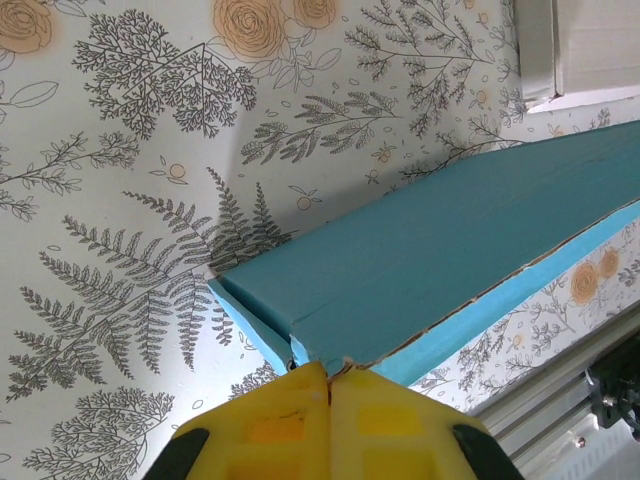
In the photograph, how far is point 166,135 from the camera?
0.653 ft

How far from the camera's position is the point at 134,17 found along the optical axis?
0.615 ft

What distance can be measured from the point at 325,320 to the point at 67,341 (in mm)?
152

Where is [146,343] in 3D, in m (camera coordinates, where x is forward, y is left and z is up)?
(0.206, 0.094, -0.055)

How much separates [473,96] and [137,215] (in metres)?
0.239

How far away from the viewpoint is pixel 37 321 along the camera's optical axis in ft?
0.604

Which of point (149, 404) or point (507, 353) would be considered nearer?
point (149, 404)

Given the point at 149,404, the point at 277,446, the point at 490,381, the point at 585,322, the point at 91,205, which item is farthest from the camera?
the point at 585,322

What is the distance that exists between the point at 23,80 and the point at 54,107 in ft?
0.050

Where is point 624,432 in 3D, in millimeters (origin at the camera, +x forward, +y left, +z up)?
(424, -331, -211)

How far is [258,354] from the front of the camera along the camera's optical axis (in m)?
0.233

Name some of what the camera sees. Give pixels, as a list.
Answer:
- box (430,266)

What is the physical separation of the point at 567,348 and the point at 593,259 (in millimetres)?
87

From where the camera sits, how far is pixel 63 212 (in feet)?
0.603

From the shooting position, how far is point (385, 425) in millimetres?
73

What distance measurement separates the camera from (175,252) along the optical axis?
20.7cm

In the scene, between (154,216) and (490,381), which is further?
(490,381)

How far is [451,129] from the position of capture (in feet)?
0.908
